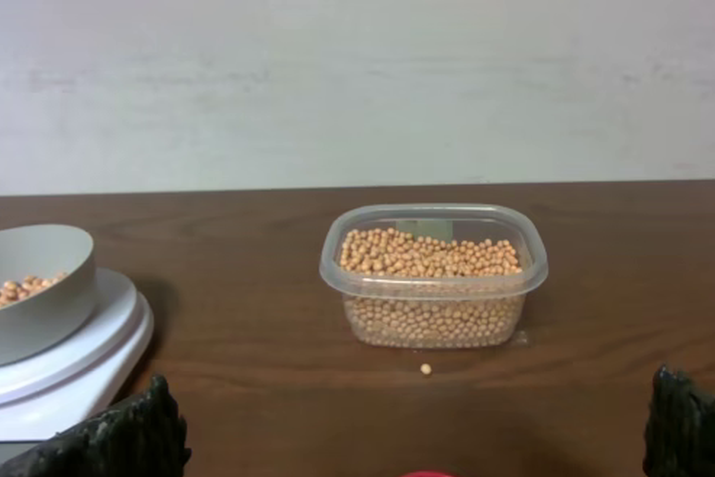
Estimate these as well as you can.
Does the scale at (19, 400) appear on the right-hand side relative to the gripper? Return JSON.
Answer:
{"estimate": false}
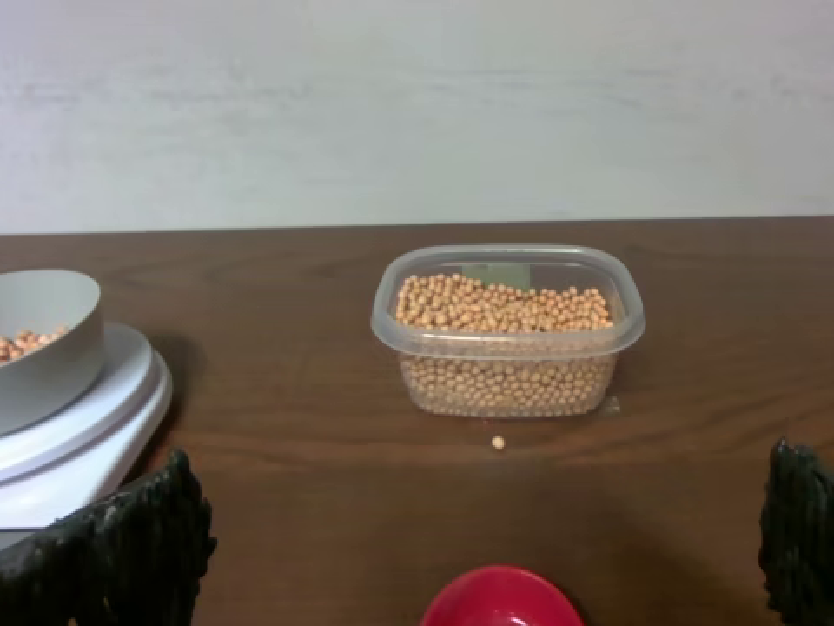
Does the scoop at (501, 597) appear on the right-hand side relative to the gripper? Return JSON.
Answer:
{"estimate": true}
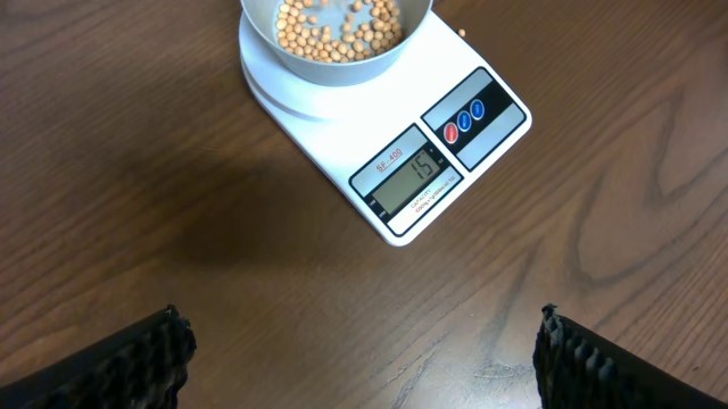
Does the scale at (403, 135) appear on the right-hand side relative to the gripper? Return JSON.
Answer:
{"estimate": true}
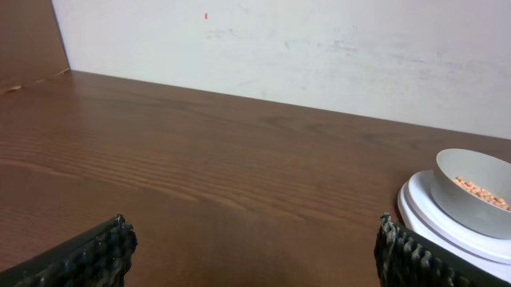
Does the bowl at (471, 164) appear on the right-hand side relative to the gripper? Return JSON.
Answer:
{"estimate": true}
